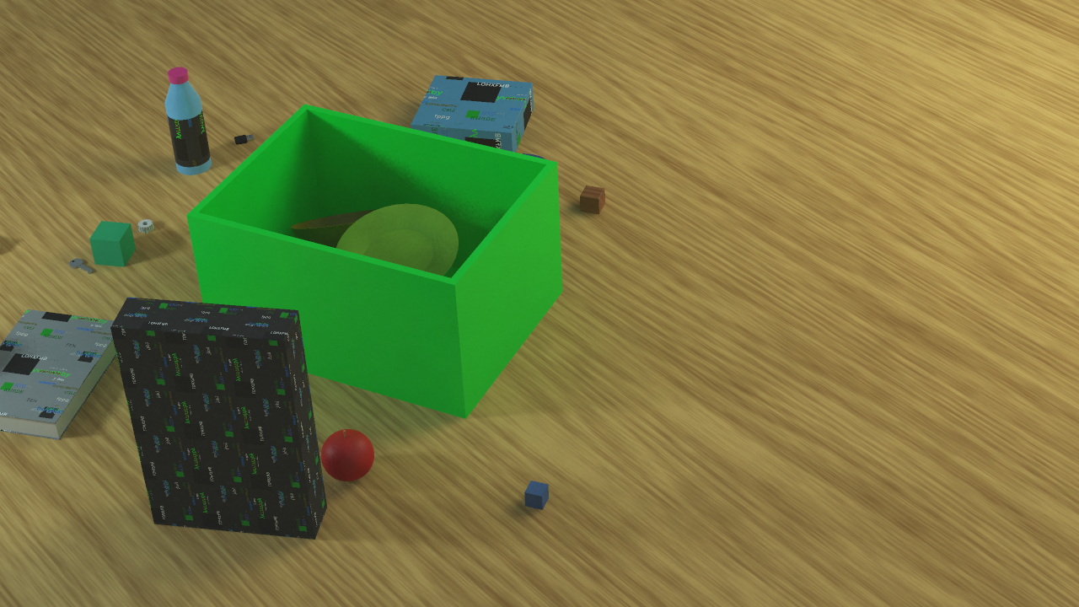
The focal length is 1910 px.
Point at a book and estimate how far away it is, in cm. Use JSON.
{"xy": [50, 370], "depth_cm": 258.0}
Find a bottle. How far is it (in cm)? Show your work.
Pixel: (186, 125)
Edges: (176, 67), (195, 173)
Span in pixels = sqrt((195 - 176)^2 + (173 - 67)^2) = 108 px
Actual span ≈ 17.6 cm
Depth = focal length * actual span / span in pixels = 1910 * 17.6 / 108 = 311.3 cm
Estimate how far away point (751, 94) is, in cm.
312.9
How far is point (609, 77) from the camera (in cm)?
318.7
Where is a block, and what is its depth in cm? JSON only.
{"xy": [536, 495], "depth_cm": 235.8}
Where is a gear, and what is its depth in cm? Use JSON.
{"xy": [146, 226], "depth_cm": 287.6}
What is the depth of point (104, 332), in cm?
264.2
